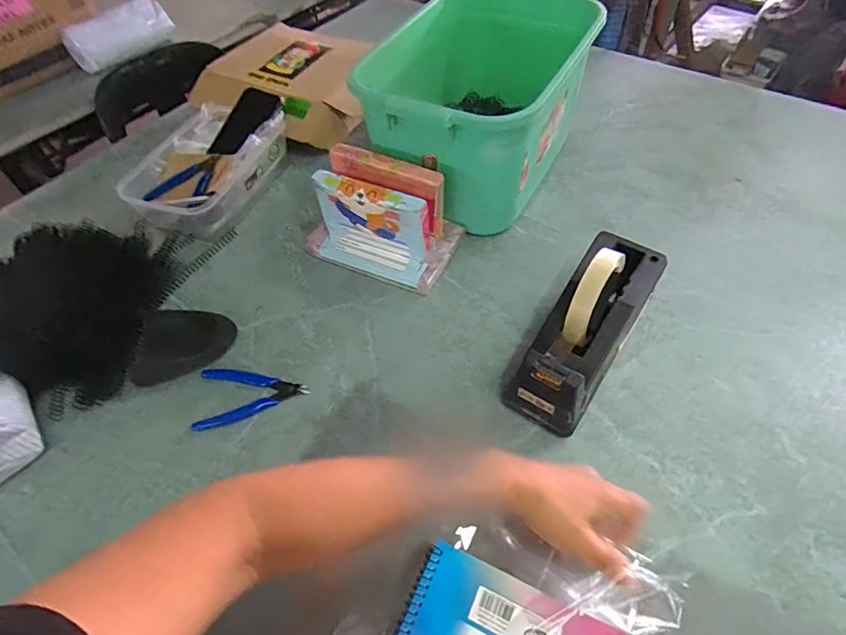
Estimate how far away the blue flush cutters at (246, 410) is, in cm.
54.2
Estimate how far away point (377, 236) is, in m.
0.589
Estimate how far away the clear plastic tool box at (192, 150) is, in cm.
73.8
